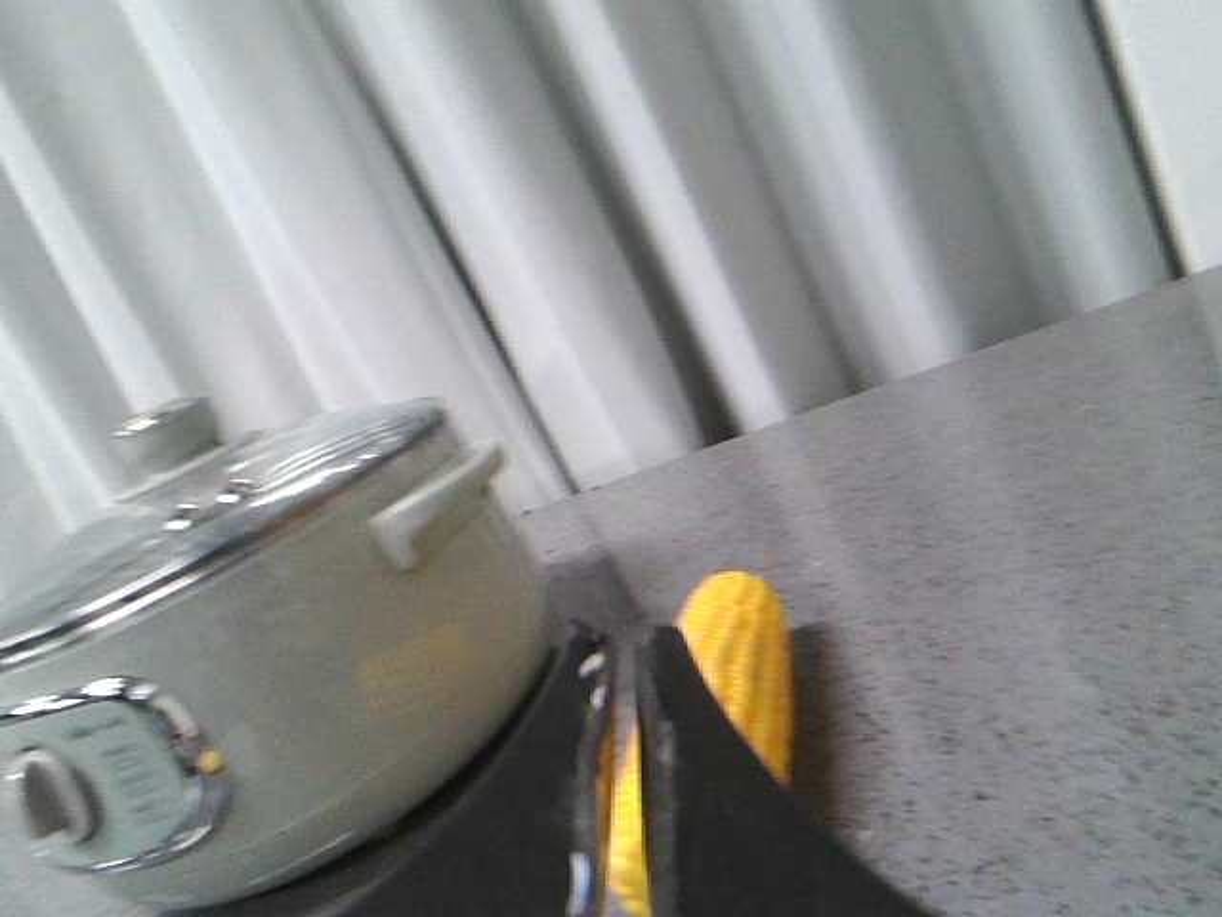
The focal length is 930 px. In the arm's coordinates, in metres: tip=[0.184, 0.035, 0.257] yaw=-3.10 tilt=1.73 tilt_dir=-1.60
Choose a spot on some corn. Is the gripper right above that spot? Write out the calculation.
Corn: pixel (745, 660)
Where the gripper would land: below the image
Offset right in the image ≈ 0.008 m
Offset up in the image ≈ 0.185 m
Image right, in the arm's axes = (cos(yaw), sin(yaw)) = (cos(-3.10), sin(-3.10)) = (-0.999, -0.042)
Image up, in the arm's axes = (-sin(yaw), cos(yaw)) = (0.042, -0.999)
Move = offset right · image right + offset up · image up = 0.008 · (-0.999, -0.042) + 0.185 · (0.042, -0.999) = (0.000, -0.185) m
New position = tip + move = (0.184, 0.035) + (0.000, -0.185) = (0.184, -0.150) m
Length of the move = √(0.000² + (-0.185)²) = 0.185 m
Lined up (within 0.02 m)? 0.185 ≥ 0.02, so no
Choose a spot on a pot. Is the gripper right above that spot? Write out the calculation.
Pot: pixel (327, 633)
Where the gripper would land: below the image
Offset right in the image ≈ -0.134 m
Offset up in the image ≈ 0.227 m
Image right, in the arm's axes = (cos(yaw), sin(yaw)) = (cos(-3.10), sin(-3.10)) = (-0.999, -0.042)
Image up, in the arm's axes = (-sin(yaw), cos(yaw)) = (0.042, -0.999)
Move = offset right · image right + offset up · image up = -0.134 · (-0.999, -0.042) + 0.227 · (0.042, -0.999) = (0.143, -0.221) m
New position = tip + move = (0.184, 0.035) + (0.143, -0.221) = (0.327, -0.186) m
Length of the move = √(0.143² + (-0.221)²) = 0.263 m
Lined up (within 0.02 m)? 0.263 ≥ 0.02, so no
